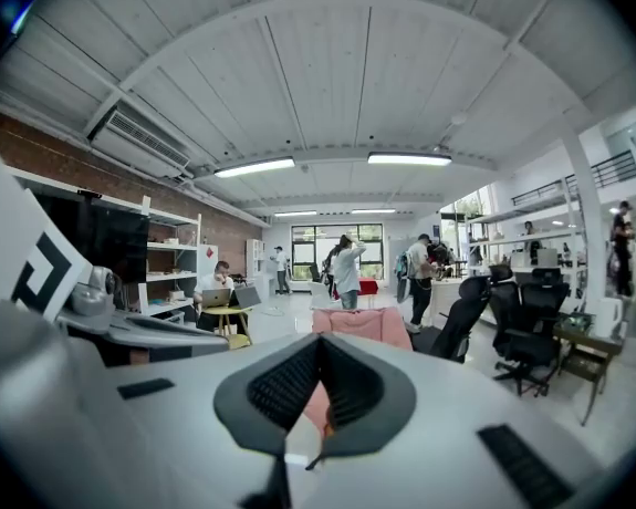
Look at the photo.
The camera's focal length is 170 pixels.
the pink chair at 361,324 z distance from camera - 109 centimetres
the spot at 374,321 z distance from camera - 110 centimetres
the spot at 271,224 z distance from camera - 534 centimetres
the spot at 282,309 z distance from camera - 389 centimetres
